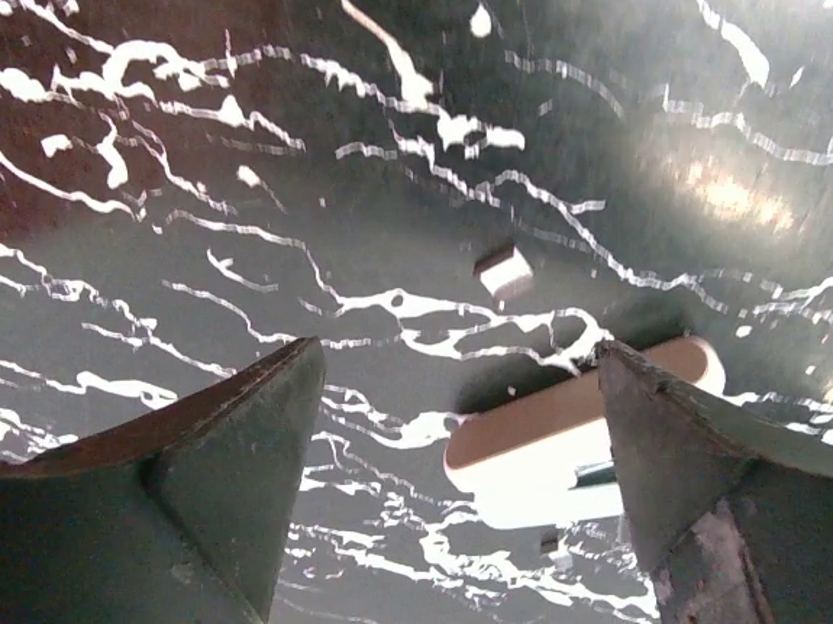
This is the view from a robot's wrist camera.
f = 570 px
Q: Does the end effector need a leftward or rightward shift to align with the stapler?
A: Right
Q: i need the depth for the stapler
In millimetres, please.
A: 199 mm
